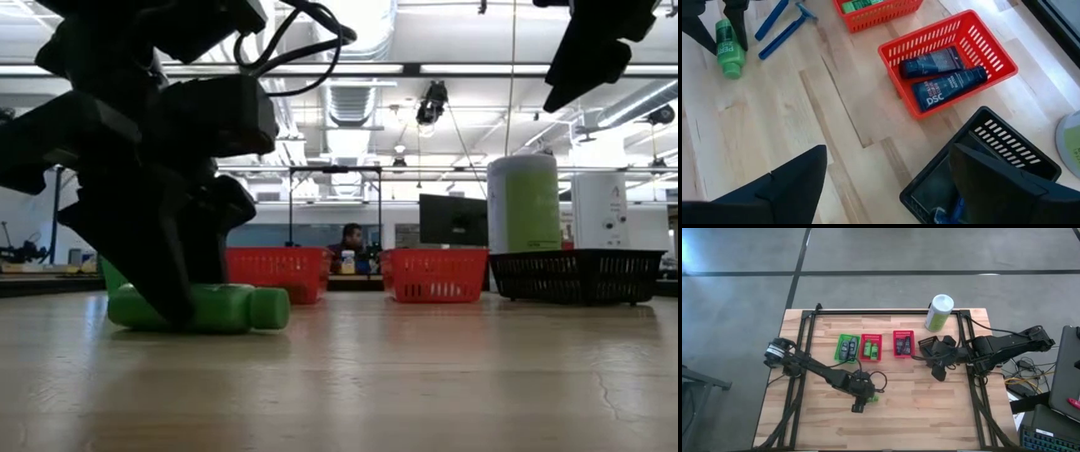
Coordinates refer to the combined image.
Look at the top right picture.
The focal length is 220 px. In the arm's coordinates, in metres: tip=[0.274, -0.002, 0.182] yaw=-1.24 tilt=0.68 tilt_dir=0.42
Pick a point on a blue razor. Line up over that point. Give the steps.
Blue razor: at (947, 215)
Where the gripper would land: (890, 178)
Error right in the picture: about 0.071 m
Error up in the picture: about -0.046 m
Picture right, in the arm's axes = (cos(yaw), sin(yaw)) = (cos(-1.24), sin(-1.24)) = (0.325, -0.946)
Picture up, in the arm's axes = (-sin(yaw), cos(yaw)) = (0.946, 0.325)
Move = error right * picture right + error up * picture up = 0.071 * (0.325, -0.946) + (-0.046) * (0.946, 0.325) = (-0.020, -0.082) m
New position = tip + move = (0.274, -0.002) + (-0.020, -0.082) = (0.254, -0.084) m
Distance to move = sqrt((-0.020)^2 + (-0.082)^2) = 0.084 m
Lined up to begin with (within 0.02 m)? 0.084 >= 0.02, so no
